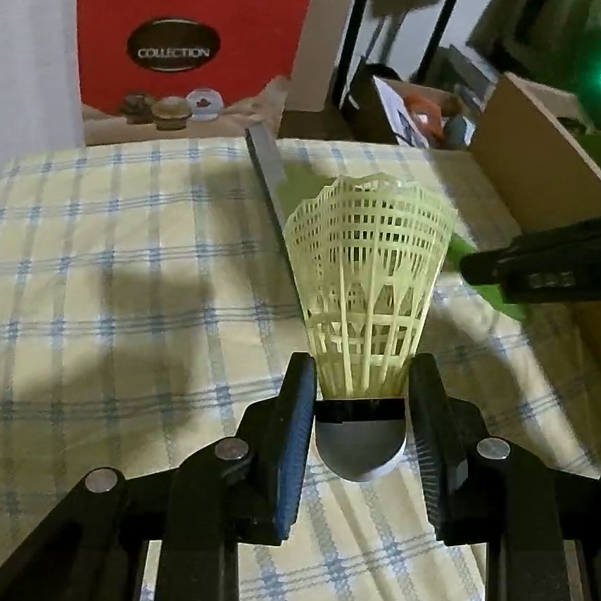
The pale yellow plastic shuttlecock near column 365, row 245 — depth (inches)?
4.6in

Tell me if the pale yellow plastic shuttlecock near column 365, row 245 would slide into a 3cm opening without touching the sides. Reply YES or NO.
NO

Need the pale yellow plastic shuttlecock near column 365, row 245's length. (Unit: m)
0.062m

